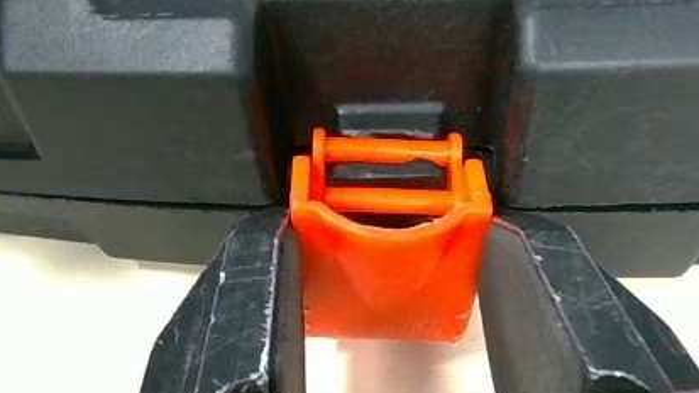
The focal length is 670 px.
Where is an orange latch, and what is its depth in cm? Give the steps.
Location: (374, 282)
Edges: (295, 231), (485, 239)
Size in the image = √((485 - 295)² + (239 - 231)²) = 190 px
Actual size ≈ 2.7 cm
Distance = focal length × actual size / size in the image = 670 × 2.7 / 190 = 9.5 cm
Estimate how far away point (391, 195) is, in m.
0.10
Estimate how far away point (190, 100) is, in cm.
9.0
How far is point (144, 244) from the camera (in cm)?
12.2
